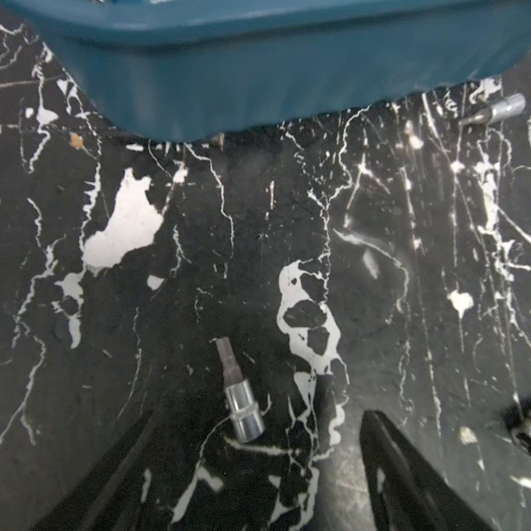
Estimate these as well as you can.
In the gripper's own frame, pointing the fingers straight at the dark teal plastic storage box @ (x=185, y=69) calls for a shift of 2 cm to the left and 9 cm up.
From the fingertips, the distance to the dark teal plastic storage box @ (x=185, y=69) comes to 10 cm.
